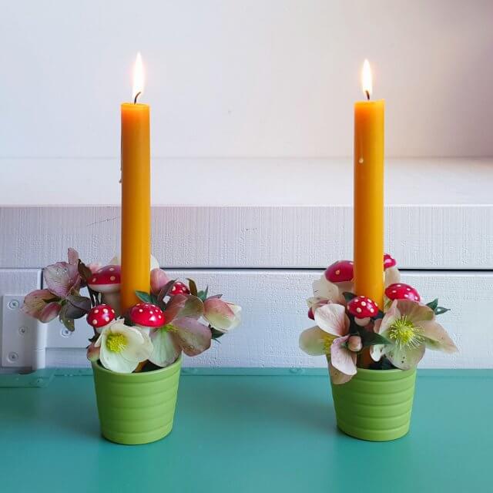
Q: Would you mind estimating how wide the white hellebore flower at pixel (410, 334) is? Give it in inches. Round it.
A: 2 inches
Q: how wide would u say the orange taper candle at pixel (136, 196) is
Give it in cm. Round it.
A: 2 centimeters
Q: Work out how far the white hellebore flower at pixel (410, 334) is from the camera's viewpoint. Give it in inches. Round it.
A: 29 inches
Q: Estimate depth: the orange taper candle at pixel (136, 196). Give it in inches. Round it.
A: 29 inches
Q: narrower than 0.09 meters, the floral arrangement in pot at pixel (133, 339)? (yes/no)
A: No
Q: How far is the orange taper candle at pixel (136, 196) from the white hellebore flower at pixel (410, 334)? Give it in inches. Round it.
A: 9 inches
